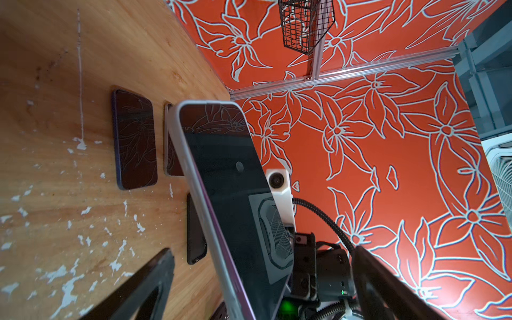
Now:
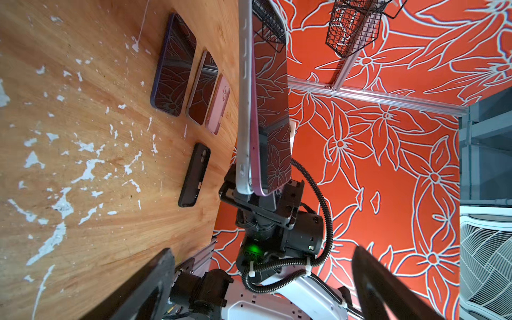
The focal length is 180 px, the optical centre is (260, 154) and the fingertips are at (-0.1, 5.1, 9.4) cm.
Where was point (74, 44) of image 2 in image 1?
[3, 185]
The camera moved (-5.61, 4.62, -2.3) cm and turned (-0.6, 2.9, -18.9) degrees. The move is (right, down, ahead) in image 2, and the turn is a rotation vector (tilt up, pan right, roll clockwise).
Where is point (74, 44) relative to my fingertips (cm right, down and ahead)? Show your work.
Match in image 1: (3, 185)
Lens distortion: small
Corrected for the turn = (3, 185) rotated by (0.6, -2.9, 18.9) degrees = (-23, 92)
Shift in x = -23 - 74 = -97 px
Pixels from centre = -23 - 260 = -283 px
Depth = (focal length × move right - pixels from centre × move ahead) / shift = (180 × (-5.61) - (-283) × (-2.3)) / (-97) = (-1009.8 - 650.9) / (-97) = -1660.7 / (-97) = 17.1 cm
Right of the camera ≈ -17.8 cm
Down from the camera ≈ -9.8 cm
Offset = (right, down, depth) - fingertips = (-17.8, -9.8, 17.1) - (-0.1, 5.1, 9.4) = (-17.7, -14.9, 7.7) cm
Is that point where the fingertips would close? no
